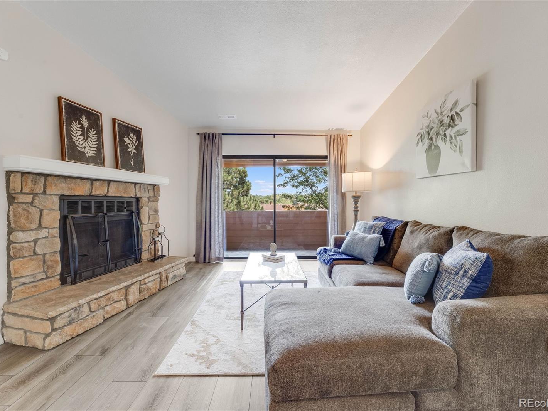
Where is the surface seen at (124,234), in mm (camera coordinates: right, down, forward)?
(-1908, 375, 3254)

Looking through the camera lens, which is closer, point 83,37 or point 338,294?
point 338,294

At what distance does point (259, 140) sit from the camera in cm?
506

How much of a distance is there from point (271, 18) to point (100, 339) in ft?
9.70

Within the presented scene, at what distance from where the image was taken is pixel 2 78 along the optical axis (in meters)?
1.93

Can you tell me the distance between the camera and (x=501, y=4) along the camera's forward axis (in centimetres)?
172

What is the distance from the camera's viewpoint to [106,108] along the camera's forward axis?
9.57ft

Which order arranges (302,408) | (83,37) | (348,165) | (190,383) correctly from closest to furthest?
(302,408) → (190,383) → (83,37) → (348,165)

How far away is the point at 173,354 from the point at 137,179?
214 cm

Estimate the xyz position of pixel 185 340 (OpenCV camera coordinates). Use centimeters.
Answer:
(-71, 109, 206)

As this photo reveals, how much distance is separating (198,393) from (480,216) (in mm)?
2295

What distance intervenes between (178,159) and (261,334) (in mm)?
3492

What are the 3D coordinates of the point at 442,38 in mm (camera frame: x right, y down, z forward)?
(1549, -1529, 2344)

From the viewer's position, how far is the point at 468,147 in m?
2.00

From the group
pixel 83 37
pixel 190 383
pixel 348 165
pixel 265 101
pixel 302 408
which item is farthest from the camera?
pixel 348 165

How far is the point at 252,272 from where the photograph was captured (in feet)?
8.37

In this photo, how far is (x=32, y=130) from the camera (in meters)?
2.14

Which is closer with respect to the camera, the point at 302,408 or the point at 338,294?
the point at 302,408

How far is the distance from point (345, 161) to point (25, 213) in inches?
181

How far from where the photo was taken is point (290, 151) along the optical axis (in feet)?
16.6

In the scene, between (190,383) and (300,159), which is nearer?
(190,383)

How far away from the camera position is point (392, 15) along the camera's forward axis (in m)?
2.05

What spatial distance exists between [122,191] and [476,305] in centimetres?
345
